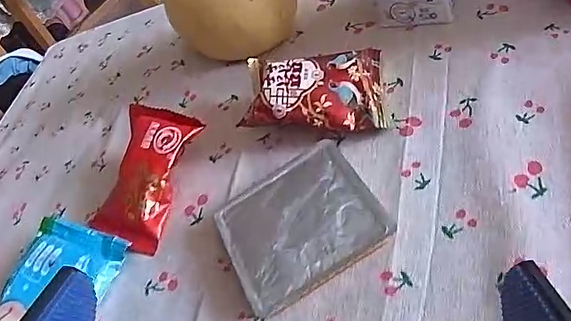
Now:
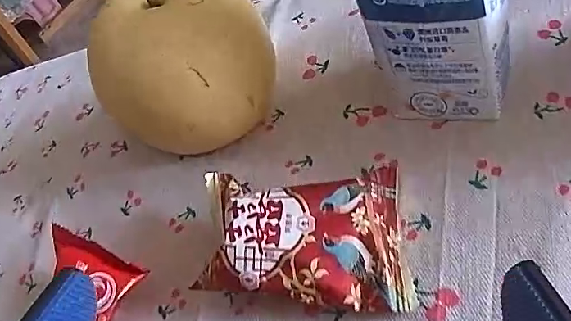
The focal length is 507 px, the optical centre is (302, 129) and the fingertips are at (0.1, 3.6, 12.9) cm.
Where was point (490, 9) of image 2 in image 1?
out of view
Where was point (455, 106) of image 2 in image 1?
[420, 13]
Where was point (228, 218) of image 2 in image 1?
[265, 75]
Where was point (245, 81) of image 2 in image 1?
[277, 0]
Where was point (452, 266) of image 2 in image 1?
[417, 104]
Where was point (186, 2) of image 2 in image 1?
out of view
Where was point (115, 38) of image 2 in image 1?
out of view
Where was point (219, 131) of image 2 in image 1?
[258, 35]
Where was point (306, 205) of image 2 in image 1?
[318, 64]
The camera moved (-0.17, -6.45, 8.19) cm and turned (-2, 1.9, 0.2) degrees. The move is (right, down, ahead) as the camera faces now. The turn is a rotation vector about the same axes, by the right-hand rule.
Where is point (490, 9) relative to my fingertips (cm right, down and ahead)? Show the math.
Same point in image 1: out of view, so can't triangulate
Depth ≈ 14.7 cm
Right of the camera ≈ 5.8 cm
Down from the camera ≈ -3.7 cm
Offset = (right, down, depth) − fingertips = (5.8, -3.7, 14.7) − (0.1, 3.6, 12.9) = (5.7, -7.3, 1.8) cm
Between the fingers? no
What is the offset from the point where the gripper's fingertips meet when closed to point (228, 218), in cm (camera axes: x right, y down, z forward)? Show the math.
Same point in image 1: (265, 75)
Lens distortion: small
Corrected for the turn = (265, 75) rotated by (2, -1.9, -0.2) degrees = (248, 57)
Shift in y = 57 − 218 = -161 px
Pixels from centre = 57 − 129 = -72 px
Depth = (focal length × move down − pixels from centre × move ahead) / shift = (507 × (-6.45) − (-72) × 8.19) / (-161) = (-3270.15 − (-589.68)) / (-161) = -2680.47 / (-161) = 16.6 cm
Right of the camera = (x − centre x) × depth / focal length = (228 − 302) × 16.6 / 507 = -2.4 cm
Down from the camera = (y − centre y) × depth / focal length = (218 − 129) × 16.6 / 507 = 2.9 cm
Offset = (right, down, depth) − fingertips = (-2.4, 2.9, 16.6) − (0.1, 3.6, 12.9) = (-2.5, -0.7, 3.7) cm
Between the fingers? no
